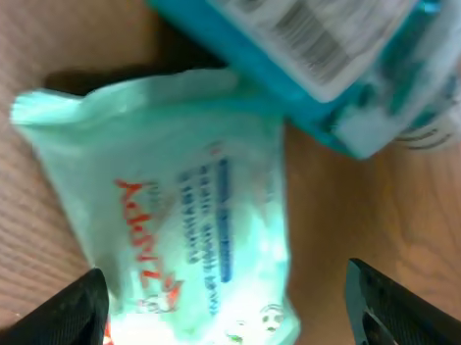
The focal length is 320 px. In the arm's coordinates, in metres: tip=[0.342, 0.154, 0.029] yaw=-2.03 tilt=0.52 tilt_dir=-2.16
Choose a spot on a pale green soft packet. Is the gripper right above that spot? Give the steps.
Pale green soft packet: at (172, 196)
Where the gripper would land: (200, 268)
Error right in the image: about -0.007 m
Error up in the image: about 0.029 m
Image right, in the arm's axes = (cos(yaw), sin(yaw)) = (cos(-2.03), sin(-2.03)) = (-0.443, -0.896)
Image up, in the arm's axes = (-sin(yaw), cos(yaw)) = (0.896, -0.443)
Move = error right * image right + error up * image up = -0.007 * (-0.443, -0.896) + 0.029 * (0.896, -0.443) = (0.029, -0.007) m
New position = tip + move = (0.342, 0.154) + (0.029, -0.007) = (0.371, 0.147) m
Distance to move = sqrt(0.029^2 + (-0.007)^2) = 0.030 m
Lined up (within 0.02 m)? 0.030 >= 0.02, so no
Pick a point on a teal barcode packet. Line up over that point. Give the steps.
Teal barcode packet: at (319, 49)
Where the gripper would land: (200, 268)
Error right in the image: about 0.030 m
Error up in the image: about 0.065 m
Image right, in the arm's axes = (cos(yaw), sin(yaw)) = (cos(-2.03), sin(-2.03)) = (-0.443, -0.896)
Image up, in the arm's axes = (-sin(yaw), cos(yaw)) = (0.896, -0.443)
Move = error right * image right + error up * image up = 0.030 * (-0.443, -0.896) + 0.065 * (0.896, -0.443) = (0.045, -0.056) m
New position = tip + move = (0.342, 0.154) + (0.045, -0.056) = (0.387, 0.098) m
Distance to move = sqrt(0.045^2 + (-0.056)^2) = 0.072 m
Lined up already (within 0.02 m)? 0.072 >= 0.02, so no
